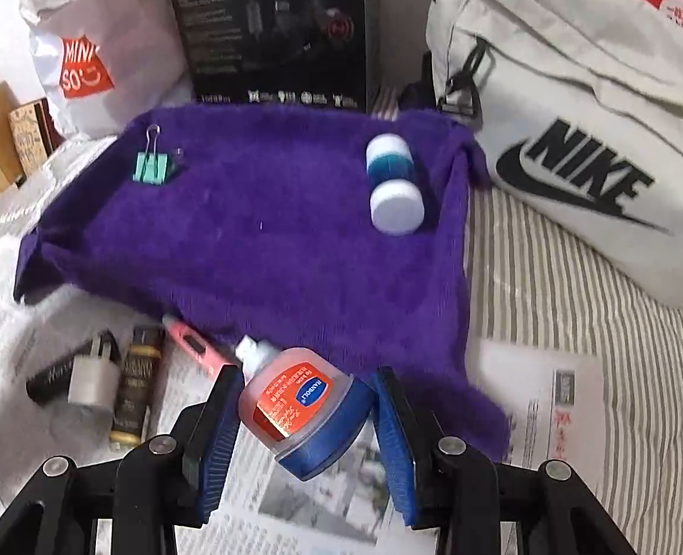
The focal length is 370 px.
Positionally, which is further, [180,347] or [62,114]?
[62,114]

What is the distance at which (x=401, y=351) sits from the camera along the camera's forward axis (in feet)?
0.536

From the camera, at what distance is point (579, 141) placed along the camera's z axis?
7.83 inches

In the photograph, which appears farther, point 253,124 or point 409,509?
point 253,124

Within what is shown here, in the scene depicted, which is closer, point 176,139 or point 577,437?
point 577,437

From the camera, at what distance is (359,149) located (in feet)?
0.996

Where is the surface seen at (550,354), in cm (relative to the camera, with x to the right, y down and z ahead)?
(12.7, 4.5, 19.2)

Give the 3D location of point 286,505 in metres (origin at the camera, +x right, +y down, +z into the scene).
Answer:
(-0.025, 0.112, 0.154)

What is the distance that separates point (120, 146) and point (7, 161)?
664 mm

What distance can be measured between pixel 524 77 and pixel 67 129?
0.544 m

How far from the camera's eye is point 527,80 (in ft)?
0.681

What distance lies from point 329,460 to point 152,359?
0.464 feet

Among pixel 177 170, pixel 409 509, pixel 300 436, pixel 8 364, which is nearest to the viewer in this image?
pixel 409 509

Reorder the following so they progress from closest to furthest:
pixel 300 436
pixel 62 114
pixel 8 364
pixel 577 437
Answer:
pixel 300 436 < pixel 577 437 < pixel 8 364 < pixel 62 114

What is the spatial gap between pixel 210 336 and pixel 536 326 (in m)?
0.203

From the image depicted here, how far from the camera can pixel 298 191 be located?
284 millimetres

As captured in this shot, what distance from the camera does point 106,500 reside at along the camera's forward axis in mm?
55

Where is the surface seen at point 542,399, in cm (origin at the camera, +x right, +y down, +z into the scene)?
(11.3, 6.7, 17.5)

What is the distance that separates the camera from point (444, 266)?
20.0 centimetres

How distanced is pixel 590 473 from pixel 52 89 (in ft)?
2.124

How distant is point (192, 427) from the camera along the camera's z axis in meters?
0.079

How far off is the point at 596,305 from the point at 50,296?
42.5 cm

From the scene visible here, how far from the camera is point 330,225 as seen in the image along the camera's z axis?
0.853 ft
